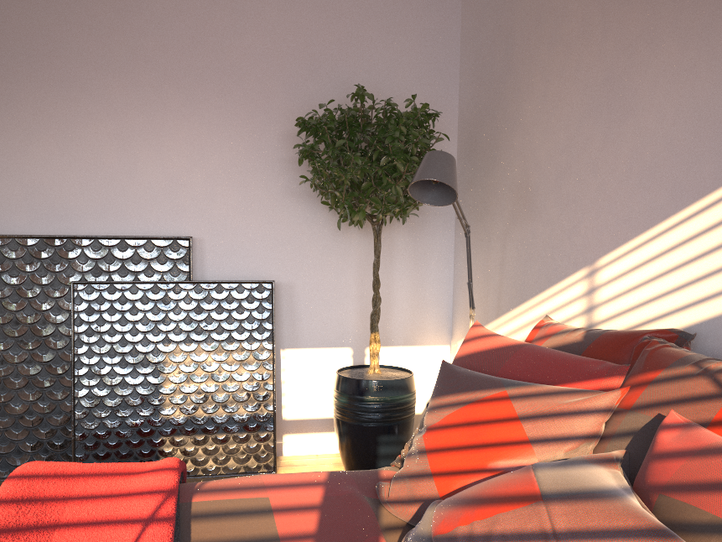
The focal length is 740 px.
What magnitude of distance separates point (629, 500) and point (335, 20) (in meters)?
3.31

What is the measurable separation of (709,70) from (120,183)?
2.82m

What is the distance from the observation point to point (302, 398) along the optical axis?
4195mm

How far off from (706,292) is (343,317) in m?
2.28

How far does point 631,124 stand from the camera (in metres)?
2.65

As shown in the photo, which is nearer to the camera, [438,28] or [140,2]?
[140,2]

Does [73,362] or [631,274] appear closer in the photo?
[631,274]

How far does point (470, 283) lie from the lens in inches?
135

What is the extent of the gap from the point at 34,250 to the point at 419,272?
207 centimetres

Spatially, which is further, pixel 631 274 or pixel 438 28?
pixel 438 28

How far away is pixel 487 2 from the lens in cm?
389

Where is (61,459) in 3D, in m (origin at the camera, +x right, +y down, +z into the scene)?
(-1.54, 0.97, 3.77)

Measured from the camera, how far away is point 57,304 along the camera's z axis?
3760 millimetres

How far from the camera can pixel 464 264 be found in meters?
4.18

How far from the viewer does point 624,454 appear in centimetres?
183

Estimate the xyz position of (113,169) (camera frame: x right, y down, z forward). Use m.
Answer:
(-1.29, -0.53, 3.88)

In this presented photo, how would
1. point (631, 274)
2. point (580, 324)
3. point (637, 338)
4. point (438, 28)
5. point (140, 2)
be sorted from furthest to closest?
point (438, 28) → point (140, 2) → point (580, 324) → point (631, 274) → point (637, 338)

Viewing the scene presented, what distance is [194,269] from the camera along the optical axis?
13.1 feet

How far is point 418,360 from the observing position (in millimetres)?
4343

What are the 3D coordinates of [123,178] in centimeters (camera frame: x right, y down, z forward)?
(-124, -48, 389)

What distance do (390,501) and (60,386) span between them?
2365mm

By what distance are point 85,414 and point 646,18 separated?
3.05m

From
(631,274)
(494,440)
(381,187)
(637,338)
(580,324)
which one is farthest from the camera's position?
(381,187)
